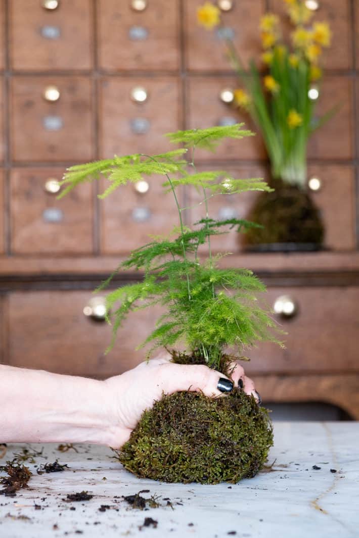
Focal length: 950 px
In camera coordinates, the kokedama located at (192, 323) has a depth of 84.7 cm.
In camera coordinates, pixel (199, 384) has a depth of 84.4 cm.
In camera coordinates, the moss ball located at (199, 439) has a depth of 82.6 cm.
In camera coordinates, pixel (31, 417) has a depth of 86.7 cm.
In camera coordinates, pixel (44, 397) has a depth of 87.1 cm.
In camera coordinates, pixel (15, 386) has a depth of 85.5 cm.
